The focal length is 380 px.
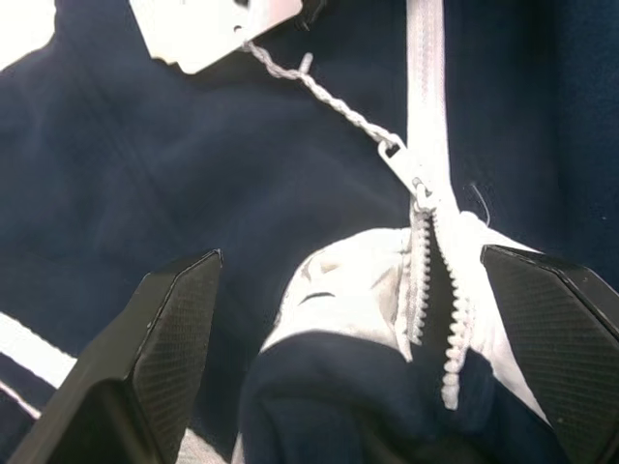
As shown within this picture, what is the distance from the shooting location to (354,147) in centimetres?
14.2

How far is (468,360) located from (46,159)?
0.513 feet

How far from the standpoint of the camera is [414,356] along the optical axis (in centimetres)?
10.4

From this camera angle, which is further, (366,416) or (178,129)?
(178,129)

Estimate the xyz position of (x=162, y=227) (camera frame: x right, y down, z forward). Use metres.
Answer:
(-0.052, -0.002, 0.134)

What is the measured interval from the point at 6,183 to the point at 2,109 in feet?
0.107

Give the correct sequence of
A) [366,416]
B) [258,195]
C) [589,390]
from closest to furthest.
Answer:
[589,390]
[366,416]
[258,195]

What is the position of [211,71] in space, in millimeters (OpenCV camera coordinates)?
(-38, -62, 145)

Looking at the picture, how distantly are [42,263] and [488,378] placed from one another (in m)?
0.148

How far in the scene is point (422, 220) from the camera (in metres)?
0.119

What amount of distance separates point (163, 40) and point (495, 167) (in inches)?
5.25

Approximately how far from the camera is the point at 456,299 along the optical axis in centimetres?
10.6

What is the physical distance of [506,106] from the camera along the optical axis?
0.460ft

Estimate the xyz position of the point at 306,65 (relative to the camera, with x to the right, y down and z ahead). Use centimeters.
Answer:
(-0.1, -6.5, 14.5)

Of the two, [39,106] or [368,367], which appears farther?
[39,106]

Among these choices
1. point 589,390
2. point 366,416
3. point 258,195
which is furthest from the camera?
point 258,195

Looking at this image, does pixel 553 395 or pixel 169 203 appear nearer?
pixel 553 395

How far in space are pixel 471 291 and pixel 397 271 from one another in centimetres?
2.2

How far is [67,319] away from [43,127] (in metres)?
0.075

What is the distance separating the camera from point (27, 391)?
125mm

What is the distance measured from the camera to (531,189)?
13.3cm

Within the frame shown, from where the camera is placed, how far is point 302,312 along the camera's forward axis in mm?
105

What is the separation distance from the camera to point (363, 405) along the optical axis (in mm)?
91
